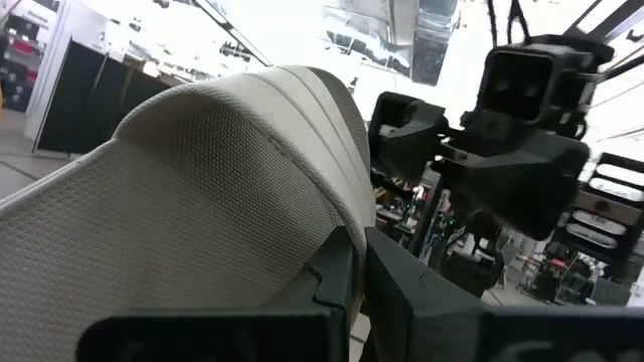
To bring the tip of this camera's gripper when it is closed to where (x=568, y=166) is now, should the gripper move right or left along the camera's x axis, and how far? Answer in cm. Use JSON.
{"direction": "right", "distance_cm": 12.7}

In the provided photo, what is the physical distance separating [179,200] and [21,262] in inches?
1.89

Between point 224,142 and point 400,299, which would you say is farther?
point 224,142

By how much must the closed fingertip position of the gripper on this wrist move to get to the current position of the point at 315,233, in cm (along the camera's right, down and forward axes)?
(-1.4, 0.2, 3.2)

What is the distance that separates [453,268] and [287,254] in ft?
1.497

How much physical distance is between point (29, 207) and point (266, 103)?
0.262 ft

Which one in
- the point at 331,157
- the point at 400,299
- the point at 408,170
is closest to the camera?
the point at 400,299

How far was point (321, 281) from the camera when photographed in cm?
6.8

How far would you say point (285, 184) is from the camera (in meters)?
0.138

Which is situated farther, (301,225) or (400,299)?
(301,225)

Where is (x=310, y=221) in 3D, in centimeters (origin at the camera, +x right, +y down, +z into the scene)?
(-0.6, 1.6, 14.1)

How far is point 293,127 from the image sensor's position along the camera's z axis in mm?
100

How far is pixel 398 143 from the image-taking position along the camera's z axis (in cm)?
19.7

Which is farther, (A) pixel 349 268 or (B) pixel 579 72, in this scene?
(B) pixel 579 72

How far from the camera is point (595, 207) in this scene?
18.7 centimetres

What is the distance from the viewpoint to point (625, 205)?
0.178 m

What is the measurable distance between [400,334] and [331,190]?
0.141 feet

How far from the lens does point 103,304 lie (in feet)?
0.357

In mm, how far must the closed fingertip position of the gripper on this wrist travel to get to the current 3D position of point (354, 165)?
32

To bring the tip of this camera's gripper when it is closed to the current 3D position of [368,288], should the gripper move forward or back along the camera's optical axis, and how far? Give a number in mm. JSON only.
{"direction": "back", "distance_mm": 23}

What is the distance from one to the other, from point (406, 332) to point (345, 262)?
22 mm

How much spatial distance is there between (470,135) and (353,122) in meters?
0.129

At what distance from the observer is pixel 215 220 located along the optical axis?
13.0 cm

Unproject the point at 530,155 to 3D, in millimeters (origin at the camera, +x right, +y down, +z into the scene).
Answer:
(118, -17, 186)

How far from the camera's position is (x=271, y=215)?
0.138 meters

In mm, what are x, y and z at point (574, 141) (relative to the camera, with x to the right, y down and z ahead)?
(141, -24, 183)

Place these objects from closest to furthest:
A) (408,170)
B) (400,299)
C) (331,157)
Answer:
1. (400,299)
2. (331,157)
3. (408,170)
